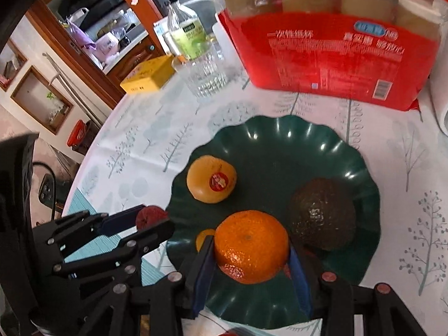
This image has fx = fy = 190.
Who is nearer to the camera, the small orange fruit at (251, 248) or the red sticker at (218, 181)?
The small orange fruit
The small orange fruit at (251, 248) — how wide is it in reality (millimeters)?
42 mm
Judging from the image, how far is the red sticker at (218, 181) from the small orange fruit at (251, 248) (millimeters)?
108 mm
